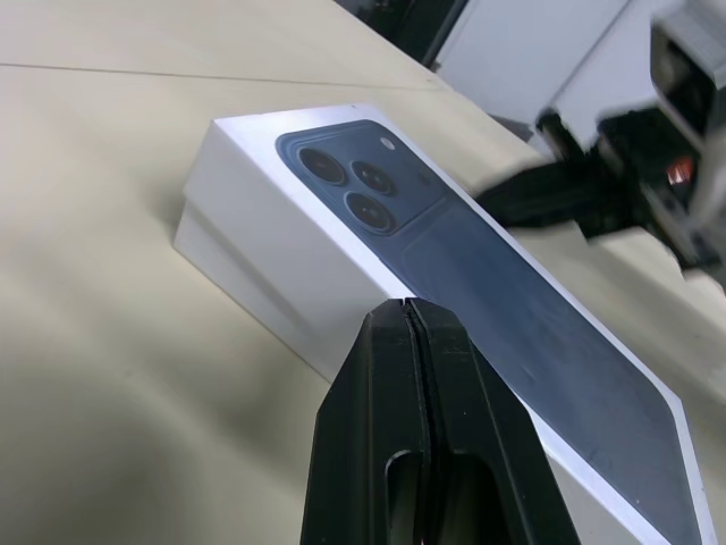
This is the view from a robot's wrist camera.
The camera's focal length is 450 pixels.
Find the distance between the white box located at (227, 256) and the camera. (in inches)
Answer: ~4.9 in
If I'm looking through this camera, how far away is the spot at (551, 365)? (in inches)
Answer: ~5.3 in
Which object has the greater depth, the spot at (183, 353) or the spot at (566, 325)?
Answer: the spot at (566, 325)
